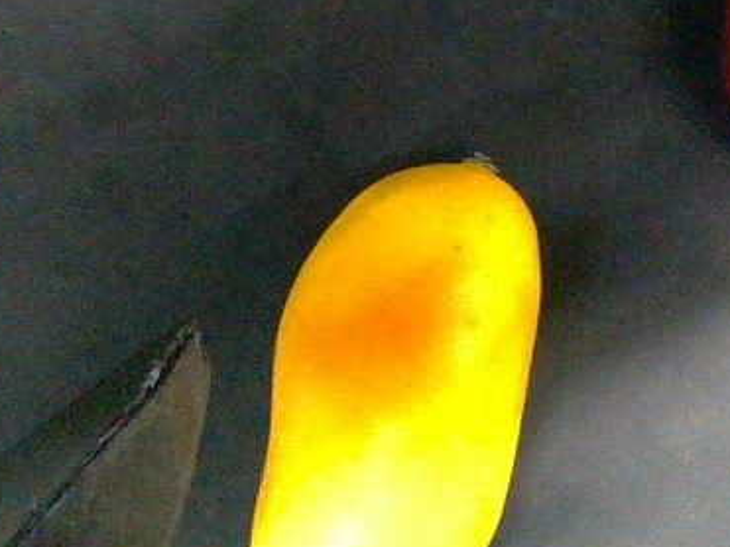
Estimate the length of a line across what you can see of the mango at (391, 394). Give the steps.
Actual span ≈ 5.8 cm
Endpoints: (273, 379), (523, 412)
Apparent span = √((523 − 273)² + (412 − 379)²) = 252 px
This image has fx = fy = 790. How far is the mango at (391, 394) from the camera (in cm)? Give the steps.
Depth = focal length × actual span / apparent span = 790 × 5.8 / 252 = 18.2 cm
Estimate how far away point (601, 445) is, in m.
0.207
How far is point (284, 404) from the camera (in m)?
0.180
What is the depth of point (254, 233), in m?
0.238
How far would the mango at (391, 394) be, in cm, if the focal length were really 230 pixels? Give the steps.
Depth = focal length × actual span / apparent span = 230 × 5.8 / 252 = 5.3 cm
